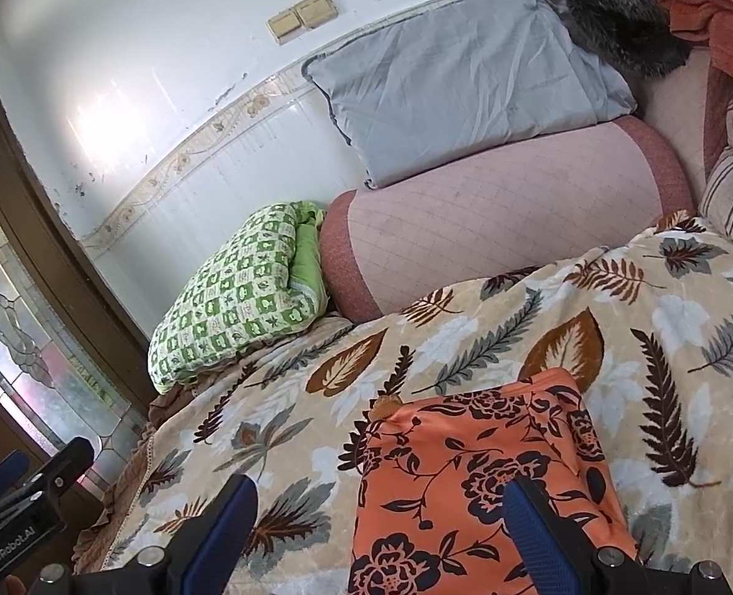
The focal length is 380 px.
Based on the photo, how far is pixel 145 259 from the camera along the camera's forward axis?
1.207m

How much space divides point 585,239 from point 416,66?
1.635ft

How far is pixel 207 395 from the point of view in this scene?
0.731 metres

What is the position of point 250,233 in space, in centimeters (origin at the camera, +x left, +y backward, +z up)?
(27.9, -88.8, 16.2)

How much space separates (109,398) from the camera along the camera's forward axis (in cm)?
104.7

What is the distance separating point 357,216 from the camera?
0.808 m

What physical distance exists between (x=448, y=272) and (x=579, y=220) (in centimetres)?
27.7

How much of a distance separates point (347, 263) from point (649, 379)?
0.591 m

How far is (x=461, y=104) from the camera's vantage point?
71.5 cm

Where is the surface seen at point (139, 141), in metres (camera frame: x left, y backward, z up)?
(0.715, -0.994, 0.539)

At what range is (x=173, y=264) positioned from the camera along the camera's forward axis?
3.940 feet

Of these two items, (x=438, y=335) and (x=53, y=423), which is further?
(x=53, y=423)

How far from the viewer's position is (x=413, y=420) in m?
0.413

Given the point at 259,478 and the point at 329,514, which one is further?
the point at 259,478

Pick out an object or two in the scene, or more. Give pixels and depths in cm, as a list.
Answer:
- orange floral garment (483, 509): 26.2 cm

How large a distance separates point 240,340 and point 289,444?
1.008 feet

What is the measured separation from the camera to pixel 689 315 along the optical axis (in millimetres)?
366

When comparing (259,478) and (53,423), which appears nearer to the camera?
(259,478)
